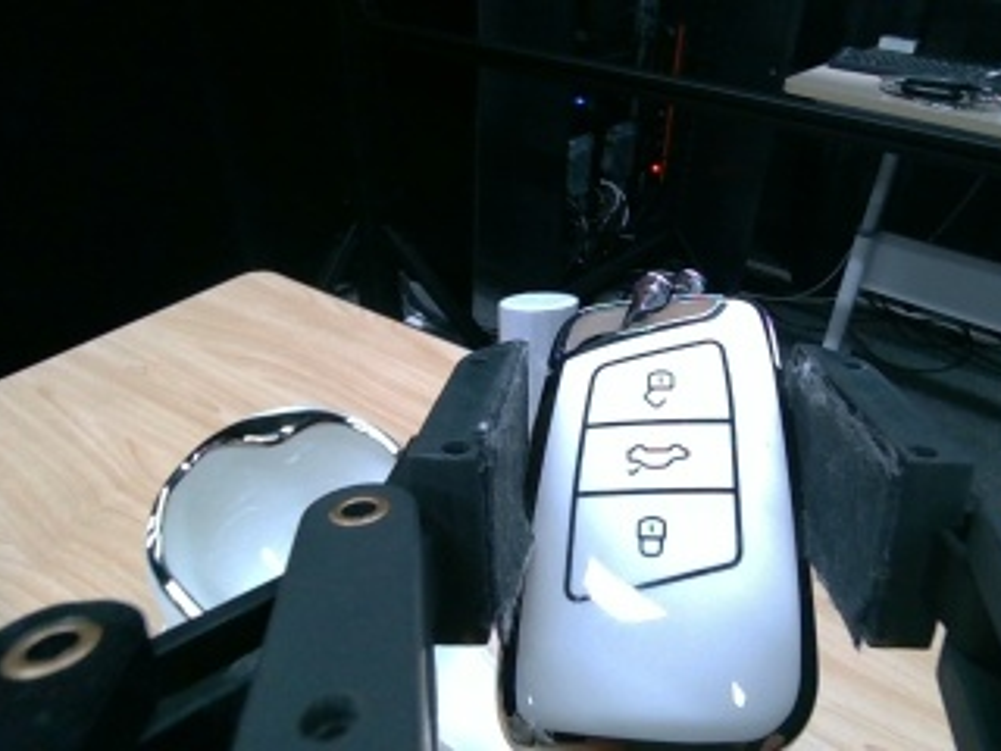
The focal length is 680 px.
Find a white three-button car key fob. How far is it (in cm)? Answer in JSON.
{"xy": [661, 649], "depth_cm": 7.8}
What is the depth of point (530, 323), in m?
0.17
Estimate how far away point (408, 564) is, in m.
0.06
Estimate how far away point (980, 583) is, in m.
0.07
